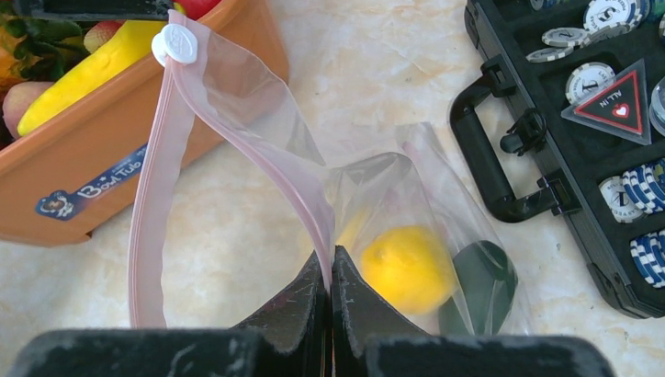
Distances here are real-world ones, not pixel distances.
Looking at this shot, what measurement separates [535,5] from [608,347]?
0.32 metres

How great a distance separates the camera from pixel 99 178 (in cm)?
35.3

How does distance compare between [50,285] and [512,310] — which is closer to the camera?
[512,310]

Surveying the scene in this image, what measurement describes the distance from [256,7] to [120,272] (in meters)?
0.30

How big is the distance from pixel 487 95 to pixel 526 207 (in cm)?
11.5

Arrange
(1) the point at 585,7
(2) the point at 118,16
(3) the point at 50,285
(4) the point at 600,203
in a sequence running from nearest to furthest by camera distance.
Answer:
(2) the point at 118,16 < (4) the point at 600,203 < (1) the point at 585,7 < (3) the point at 50,285

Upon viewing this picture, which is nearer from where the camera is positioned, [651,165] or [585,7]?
[651,165]

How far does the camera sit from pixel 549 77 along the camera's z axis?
35.2cm

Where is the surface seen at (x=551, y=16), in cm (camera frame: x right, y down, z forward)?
(20.5, -16.1, 36.7)

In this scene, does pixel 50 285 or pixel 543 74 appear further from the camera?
pixel 50 285

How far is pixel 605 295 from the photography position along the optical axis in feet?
1.01

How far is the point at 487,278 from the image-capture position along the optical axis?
12.39 inches

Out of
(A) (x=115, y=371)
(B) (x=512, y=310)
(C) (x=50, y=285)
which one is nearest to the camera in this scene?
(A) (x=115, y=371)

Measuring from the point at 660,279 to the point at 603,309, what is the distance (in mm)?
57

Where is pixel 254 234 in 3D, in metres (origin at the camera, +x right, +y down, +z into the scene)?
(-0.078, 0.047, 0.404)

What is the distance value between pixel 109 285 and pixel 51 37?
0.814 feet

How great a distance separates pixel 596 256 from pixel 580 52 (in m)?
0.18

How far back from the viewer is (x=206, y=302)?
1.278 ft

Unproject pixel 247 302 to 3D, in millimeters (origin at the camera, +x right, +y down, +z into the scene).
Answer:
(-82, 110, 381)

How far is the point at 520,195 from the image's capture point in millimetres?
364

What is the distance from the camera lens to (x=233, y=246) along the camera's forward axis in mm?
403

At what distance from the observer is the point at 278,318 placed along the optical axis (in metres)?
0.08

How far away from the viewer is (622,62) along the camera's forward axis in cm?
33.6
